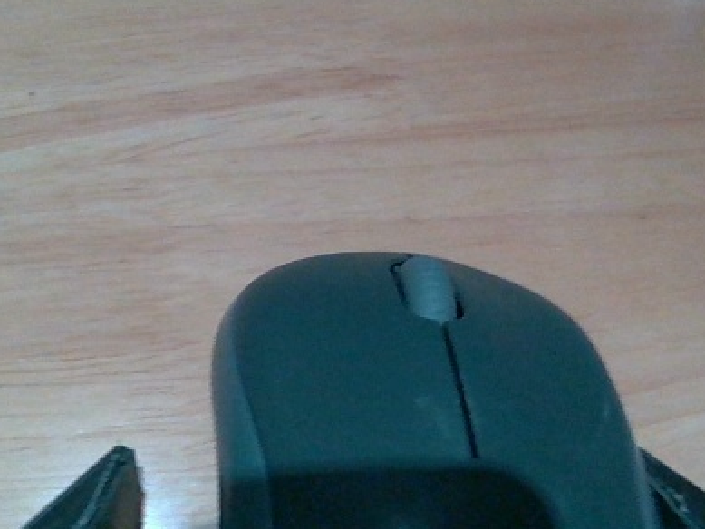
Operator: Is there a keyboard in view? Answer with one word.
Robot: No
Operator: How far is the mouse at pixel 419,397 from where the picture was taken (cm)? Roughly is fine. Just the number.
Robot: 9
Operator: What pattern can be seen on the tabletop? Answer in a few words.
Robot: Streaky wood grain
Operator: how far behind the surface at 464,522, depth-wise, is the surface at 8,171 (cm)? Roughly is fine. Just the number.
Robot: 6
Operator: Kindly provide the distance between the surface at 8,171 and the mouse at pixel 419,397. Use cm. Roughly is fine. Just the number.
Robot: 9
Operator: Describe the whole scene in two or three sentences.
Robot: A dark computer mouse with a scroll wheel sits on a light wooden surface, filling much of the lower part of the view. Dark gripper fingers show at the bottom left and bottom right edges. The rest of the surface is empty.
